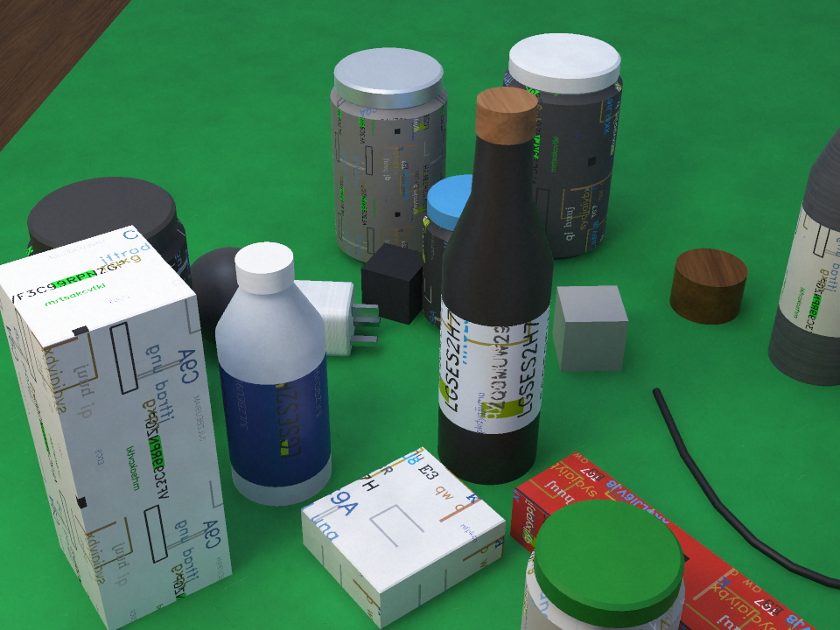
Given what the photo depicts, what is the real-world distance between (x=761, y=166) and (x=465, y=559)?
541 mm

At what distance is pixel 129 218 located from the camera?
0.617 m

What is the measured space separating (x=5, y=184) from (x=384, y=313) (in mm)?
373

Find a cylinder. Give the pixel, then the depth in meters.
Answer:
(708,286), 0.781 meters

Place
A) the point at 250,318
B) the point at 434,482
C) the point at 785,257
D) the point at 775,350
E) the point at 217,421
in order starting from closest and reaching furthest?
the point at 250,318 → the point at 434,482 → the point at 217,421 → the point at 775,350 → the point at 785,257

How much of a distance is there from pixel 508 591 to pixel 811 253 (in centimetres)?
28.5

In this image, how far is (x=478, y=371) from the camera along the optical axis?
619 millimetres

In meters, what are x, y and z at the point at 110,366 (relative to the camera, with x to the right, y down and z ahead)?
(-0.135, 0.022, 0.495)

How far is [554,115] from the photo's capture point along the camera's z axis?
789 mm

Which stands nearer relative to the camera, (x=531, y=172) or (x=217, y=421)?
(x=531, y=172)

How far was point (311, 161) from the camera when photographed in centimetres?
98.9

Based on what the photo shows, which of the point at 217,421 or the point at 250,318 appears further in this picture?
the point at 217,421

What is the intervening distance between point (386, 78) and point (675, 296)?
25.4 centimetres

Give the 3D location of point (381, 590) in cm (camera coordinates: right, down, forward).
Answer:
(-1.9, 13.7, 56.5)

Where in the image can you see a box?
(120, 419)

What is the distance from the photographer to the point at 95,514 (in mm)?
532

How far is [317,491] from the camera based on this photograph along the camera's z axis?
0.658 m

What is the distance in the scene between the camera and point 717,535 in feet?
2.085

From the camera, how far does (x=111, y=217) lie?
0.618 m
